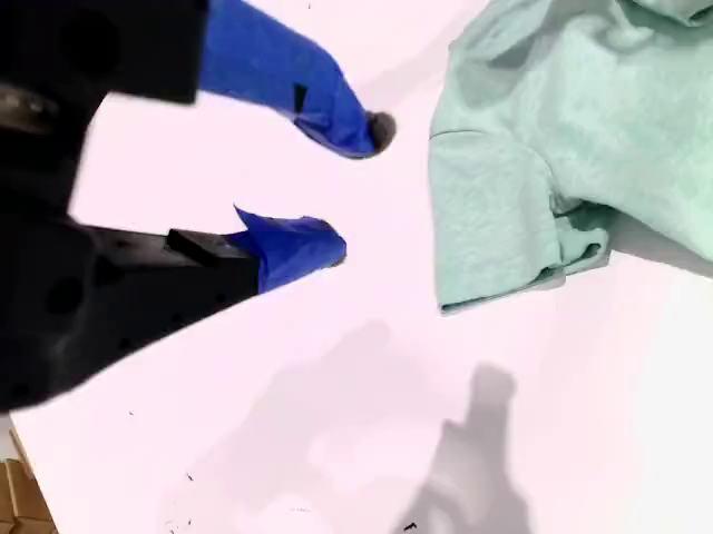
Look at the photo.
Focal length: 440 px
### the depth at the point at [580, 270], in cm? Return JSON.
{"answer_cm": 14.2}

